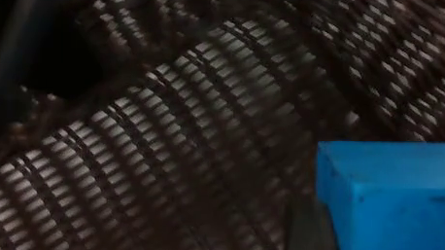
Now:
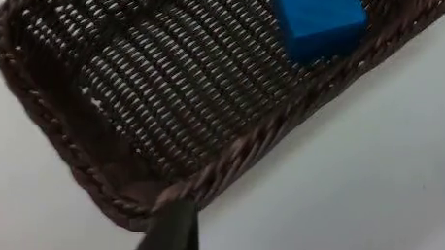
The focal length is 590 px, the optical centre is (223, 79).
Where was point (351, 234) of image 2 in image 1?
out of view
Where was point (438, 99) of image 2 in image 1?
out of view
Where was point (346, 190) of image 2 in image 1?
out of view
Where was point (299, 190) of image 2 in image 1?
out of view
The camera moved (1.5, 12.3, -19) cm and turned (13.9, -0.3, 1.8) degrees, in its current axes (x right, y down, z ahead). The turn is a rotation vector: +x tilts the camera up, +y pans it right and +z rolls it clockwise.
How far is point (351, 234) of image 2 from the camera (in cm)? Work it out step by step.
Match in image 1: out of view, so can't triangulate
Depth by eye ≈ 46.6 cm
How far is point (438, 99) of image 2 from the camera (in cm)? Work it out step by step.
Match in image 1: out of view, so can't triangulate
Depth by eye ≈ 53.4 cm
